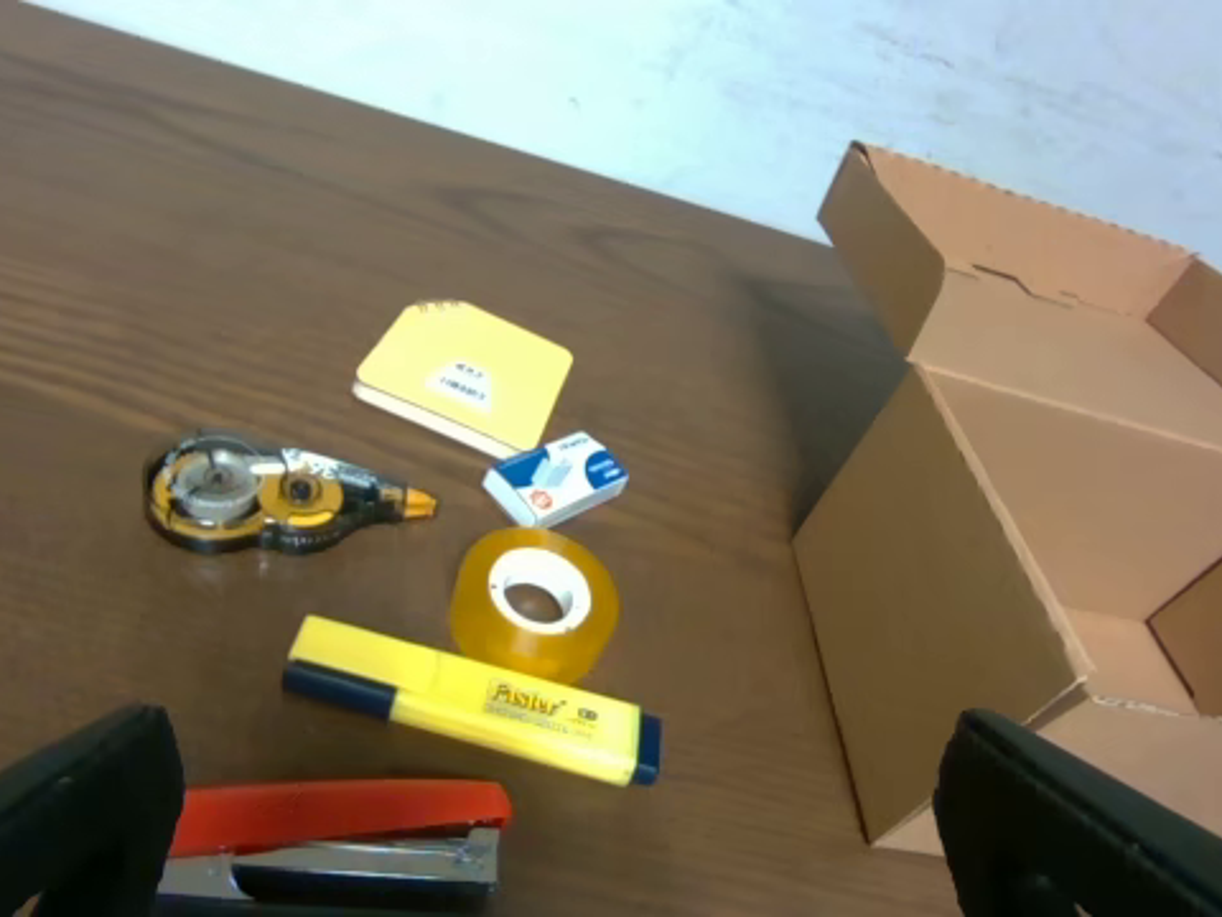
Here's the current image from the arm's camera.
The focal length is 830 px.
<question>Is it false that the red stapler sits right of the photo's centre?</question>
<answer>yes</answer>
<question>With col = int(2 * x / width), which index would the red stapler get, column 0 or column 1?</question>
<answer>column 0</answer>
